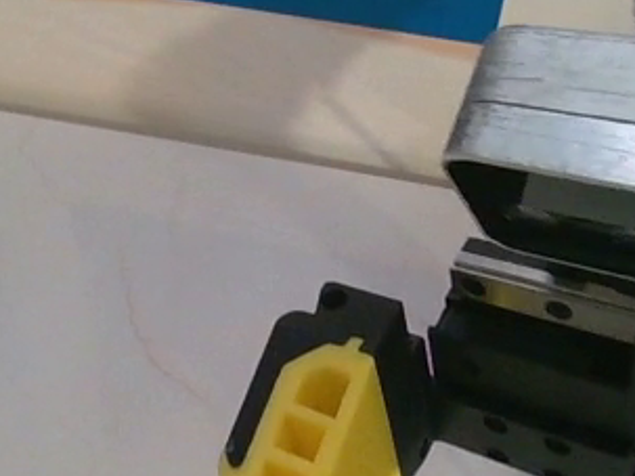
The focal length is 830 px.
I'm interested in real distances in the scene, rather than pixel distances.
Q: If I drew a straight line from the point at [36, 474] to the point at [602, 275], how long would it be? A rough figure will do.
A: 40cm
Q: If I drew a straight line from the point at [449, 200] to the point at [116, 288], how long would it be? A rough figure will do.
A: 31cm
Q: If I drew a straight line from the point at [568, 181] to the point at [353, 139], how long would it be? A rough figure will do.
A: 68cm
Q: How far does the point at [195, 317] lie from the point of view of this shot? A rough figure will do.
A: 60cm
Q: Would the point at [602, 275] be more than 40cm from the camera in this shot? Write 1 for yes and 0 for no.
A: 0
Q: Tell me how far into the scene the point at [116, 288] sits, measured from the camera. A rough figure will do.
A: 62cm
